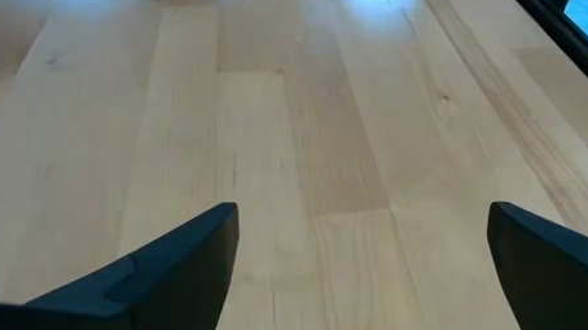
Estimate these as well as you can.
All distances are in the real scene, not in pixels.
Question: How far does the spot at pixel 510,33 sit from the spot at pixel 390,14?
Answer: 10.4 centimetres

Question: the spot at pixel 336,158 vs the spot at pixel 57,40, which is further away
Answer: The spot at pixel 57,40

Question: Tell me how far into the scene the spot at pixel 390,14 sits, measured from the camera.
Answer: 35.8 centimetres

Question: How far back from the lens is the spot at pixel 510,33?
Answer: 34.3 centimetres

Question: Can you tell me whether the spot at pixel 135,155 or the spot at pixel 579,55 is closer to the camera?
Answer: The spot at pixel 135,155

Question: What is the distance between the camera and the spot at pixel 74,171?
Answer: 24.4 centimetres

